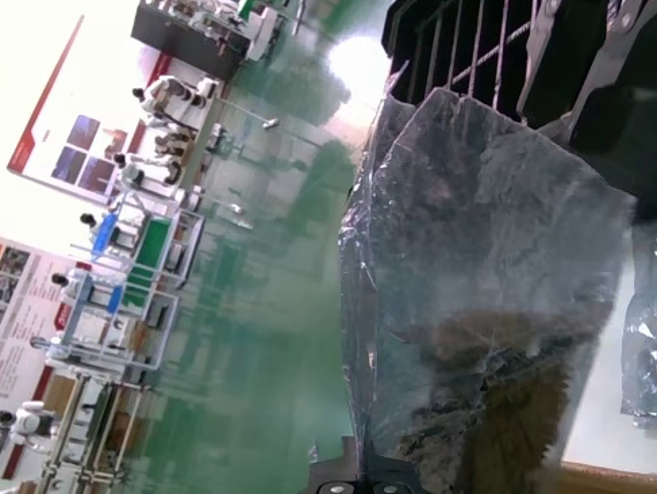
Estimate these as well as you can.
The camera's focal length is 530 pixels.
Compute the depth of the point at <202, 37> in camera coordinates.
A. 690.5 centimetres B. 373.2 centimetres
A
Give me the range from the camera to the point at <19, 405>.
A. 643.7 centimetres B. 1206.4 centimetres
A
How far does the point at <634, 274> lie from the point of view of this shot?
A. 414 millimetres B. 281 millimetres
A
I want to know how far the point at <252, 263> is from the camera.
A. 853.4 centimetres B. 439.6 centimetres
B
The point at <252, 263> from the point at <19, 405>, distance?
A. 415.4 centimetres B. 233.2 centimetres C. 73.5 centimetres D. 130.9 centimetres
A
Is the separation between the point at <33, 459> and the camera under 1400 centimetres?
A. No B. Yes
B
